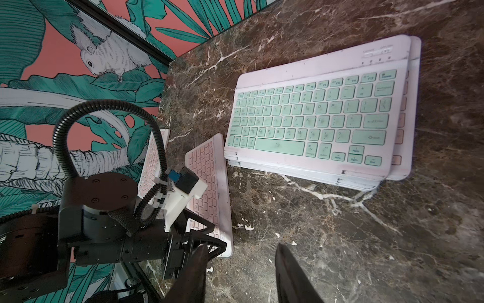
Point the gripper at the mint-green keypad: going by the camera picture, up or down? up
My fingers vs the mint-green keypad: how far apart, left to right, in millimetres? right: 93 millimeters
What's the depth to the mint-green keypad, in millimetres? 230 millimeters
